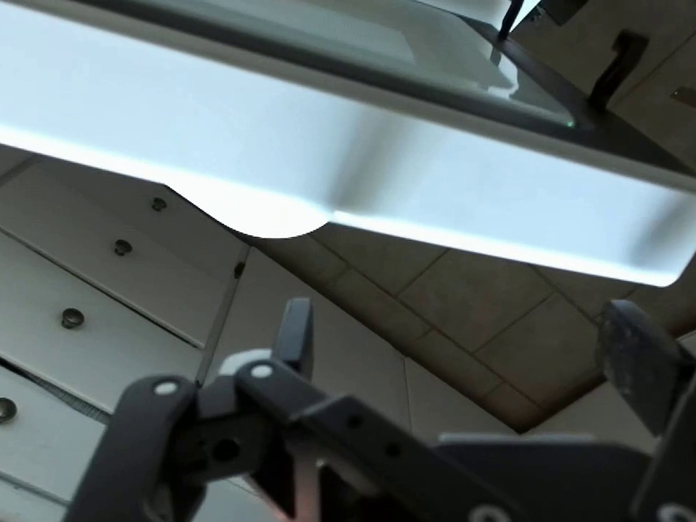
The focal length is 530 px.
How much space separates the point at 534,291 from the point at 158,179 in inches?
54.69

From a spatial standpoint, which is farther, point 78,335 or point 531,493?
point 78,335

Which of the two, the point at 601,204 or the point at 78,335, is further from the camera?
the point at 78,335

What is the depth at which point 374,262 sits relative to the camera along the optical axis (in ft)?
4.47

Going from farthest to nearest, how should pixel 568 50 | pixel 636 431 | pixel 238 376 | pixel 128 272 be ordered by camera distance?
pixel 636 431
pixel 568 50
pixel 128 272
pixel 238 376

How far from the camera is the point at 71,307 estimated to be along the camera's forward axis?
0.75 metres

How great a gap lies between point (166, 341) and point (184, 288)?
0.14 m

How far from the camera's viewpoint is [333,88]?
134 mm

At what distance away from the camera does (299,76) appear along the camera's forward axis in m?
0.13

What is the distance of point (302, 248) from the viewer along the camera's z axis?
1.34 meters

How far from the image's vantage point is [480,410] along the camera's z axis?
1.62m

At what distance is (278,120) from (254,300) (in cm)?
97.7

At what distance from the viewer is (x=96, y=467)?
87mm

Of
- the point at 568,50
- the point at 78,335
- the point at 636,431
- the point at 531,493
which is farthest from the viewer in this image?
the point at 636,431

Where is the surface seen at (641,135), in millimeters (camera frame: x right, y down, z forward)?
(102, -44, 184)

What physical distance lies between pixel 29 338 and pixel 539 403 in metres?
1.43

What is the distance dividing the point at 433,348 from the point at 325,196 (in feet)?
4.67

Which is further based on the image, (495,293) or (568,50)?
(495,293)

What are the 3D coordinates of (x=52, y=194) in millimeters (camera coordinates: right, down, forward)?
(-474, -106, 859)

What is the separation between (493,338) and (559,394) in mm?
321

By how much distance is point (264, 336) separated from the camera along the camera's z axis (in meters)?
1.05

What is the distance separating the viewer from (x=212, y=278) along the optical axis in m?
1.03

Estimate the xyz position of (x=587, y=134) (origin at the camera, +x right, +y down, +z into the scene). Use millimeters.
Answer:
(72, -38, 160)
